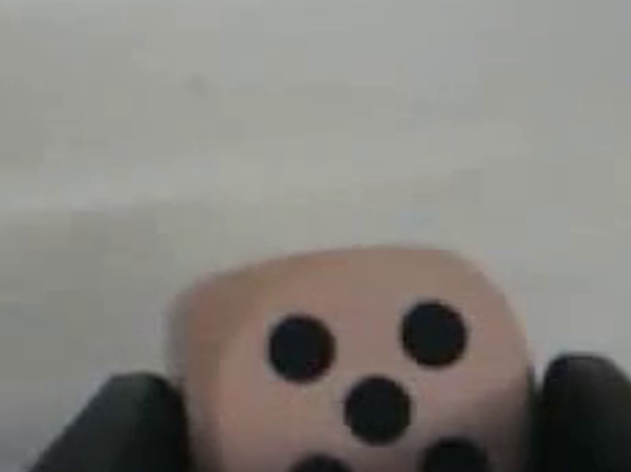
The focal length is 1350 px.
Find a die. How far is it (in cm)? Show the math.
Position in the image: (358, 377)
Edge pixels: (189, 440), (530, 408)
Apparent span = √((530 - 189)² + (440 - 408)²) = 342 px
True span ≈ 2.9 cm
Depth = focal length × true span / apparent span = 1350 × 2.9 / 342 = 11.4 cm
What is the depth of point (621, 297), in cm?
22.1
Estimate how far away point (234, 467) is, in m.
0.113
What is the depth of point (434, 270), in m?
0.119
